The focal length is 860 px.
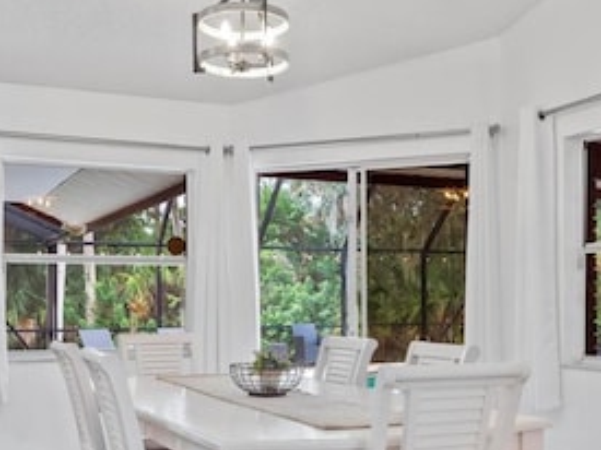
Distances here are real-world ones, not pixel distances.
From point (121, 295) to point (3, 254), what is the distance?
77 cm

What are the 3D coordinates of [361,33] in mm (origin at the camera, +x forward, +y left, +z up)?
(4573, -314, 972)

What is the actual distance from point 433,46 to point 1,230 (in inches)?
102

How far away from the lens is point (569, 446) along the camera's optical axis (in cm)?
420

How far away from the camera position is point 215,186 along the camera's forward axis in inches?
208

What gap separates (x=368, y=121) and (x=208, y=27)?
98.8 inches

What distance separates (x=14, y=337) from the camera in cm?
496

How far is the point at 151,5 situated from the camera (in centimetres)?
407

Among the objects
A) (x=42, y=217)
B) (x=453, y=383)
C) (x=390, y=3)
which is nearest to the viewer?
(x=453, y=383)

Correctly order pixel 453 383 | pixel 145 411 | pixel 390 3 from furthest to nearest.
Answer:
pixel 390 3 → pixel 145 411 → pixel 453 383

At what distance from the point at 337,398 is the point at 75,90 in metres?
2.99

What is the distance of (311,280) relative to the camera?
5.33 metres

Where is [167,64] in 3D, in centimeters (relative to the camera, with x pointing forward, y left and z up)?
(469, 71, 84)

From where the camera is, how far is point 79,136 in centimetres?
504

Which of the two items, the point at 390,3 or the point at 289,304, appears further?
the point at 289,304

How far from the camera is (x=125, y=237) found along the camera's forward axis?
5.32 metres

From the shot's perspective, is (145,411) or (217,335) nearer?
(145,411)

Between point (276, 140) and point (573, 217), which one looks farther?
point (276, 140)

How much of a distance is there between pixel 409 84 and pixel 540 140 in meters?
0.94

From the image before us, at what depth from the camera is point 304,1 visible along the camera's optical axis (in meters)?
4.17

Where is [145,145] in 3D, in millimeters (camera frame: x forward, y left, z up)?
(5222, 933, 467)

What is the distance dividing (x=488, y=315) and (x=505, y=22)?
155cm

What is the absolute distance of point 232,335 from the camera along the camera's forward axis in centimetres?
516
